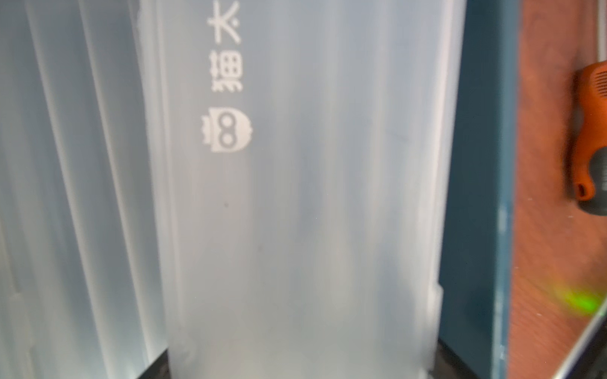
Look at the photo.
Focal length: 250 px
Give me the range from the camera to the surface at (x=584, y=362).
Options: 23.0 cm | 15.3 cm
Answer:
23.0 cm
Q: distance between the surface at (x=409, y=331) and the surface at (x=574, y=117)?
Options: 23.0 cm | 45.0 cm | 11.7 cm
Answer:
23.0 cm
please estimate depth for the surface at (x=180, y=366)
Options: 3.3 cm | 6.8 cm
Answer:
6.8 cm
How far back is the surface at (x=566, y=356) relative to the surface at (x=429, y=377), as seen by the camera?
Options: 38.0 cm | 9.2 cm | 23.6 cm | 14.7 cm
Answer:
14.7 cm
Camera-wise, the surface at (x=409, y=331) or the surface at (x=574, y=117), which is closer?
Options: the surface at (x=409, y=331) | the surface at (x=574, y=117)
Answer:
the surface at (x=409, y=331)
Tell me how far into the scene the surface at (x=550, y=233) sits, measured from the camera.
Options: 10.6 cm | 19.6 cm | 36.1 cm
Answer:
19.6 cm
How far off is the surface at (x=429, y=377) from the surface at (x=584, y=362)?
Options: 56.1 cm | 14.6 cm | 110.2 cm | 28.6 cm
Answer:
28.6 cm
